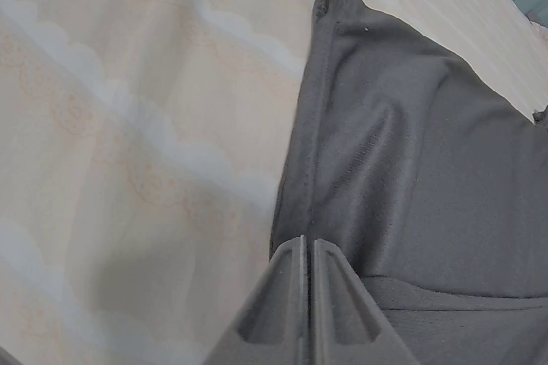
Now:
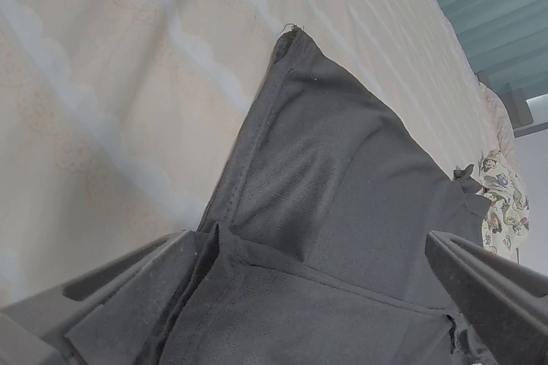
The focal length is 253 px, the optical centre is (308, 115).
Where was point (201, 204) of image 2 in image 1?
[272, 182]
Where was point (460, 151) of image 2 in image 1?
[533, 93]
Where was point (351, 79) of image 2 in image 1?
[404, 26]
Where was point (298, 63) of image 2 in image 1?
[342, 15]
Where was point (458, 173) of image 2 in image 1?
[538, 115]
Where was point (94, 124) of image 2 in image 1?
[135, 114]
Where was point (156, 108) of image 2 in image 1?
[200, 87]
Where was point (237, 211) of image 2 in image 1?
[316, 185]
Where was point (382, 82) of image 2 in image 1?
[436, 30]
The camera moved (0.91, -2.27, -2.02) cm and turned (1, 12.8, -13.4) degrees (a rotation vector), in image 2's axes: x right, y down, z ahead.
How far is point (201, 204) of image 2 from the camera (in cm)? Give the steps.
In image 1: (272, 182)
Lens distortion: too large to triangulate
Depth ≈ 12.6 cm
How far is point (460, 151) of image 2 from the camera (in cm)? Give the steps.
In image 1: (533, 93)
Lens distortion: too large to triangulate
Depth ≈ 53.4 cm
